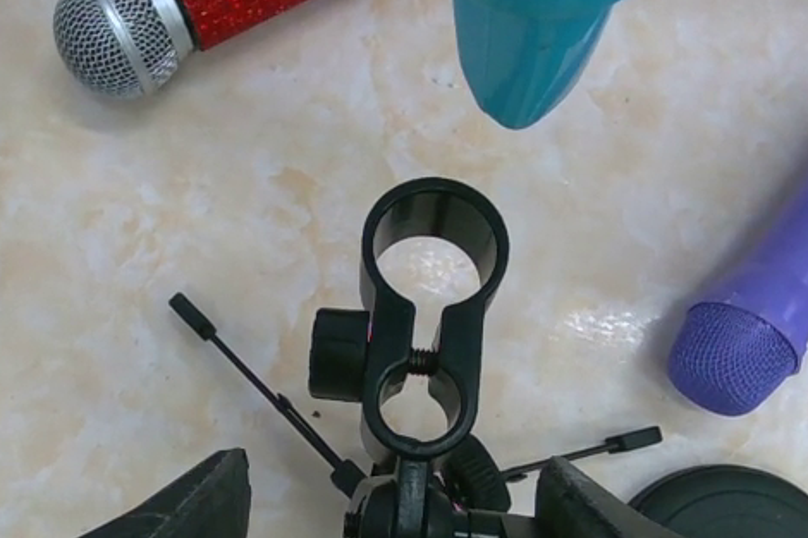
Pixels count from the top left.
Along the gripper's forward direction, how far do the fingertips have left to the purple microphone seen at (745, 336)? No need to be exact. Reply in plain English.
I'd say 0.12 m.
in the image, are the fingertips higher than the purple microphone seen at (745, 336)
No.
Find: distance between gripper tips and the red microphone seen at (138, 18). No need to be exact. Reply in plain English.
Distance is 0.24 m.
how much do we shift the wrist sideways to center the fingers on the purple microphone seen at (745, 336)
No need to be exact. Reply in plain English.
That's 0.14 m to the right.
